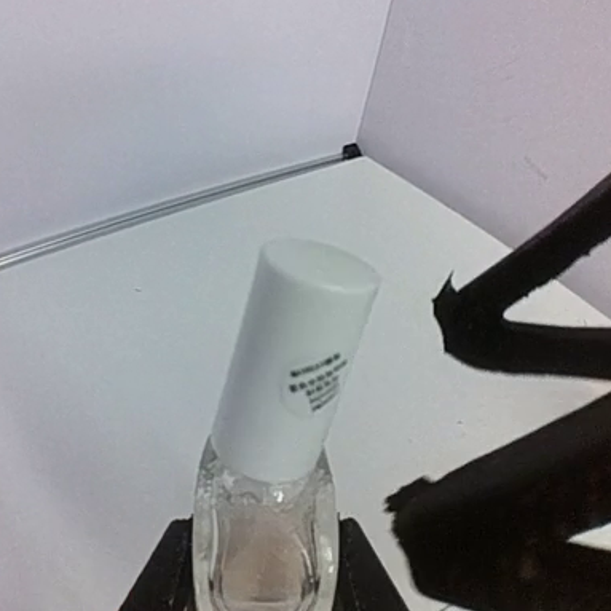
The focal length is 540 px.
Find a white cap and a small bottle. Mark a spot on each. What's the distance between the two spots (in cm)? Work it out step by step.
White cap: pixel (311, 292), depth ≈ 6.5 cm
Small bottle: pixel (267, 520), depth ≈ 7.1 cm
Gap across the image ≈ 3.3 cm
Depth gap = 7.1 − 6.5 = 0.6 cm
Distance = √(gap across the image² + depth gap²) = √(3.3² + 0.6²) = 3.4 cm
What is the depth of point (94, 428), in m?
0.400
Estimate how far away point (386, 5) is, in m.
0.767
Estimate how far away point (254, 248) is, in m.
0.618
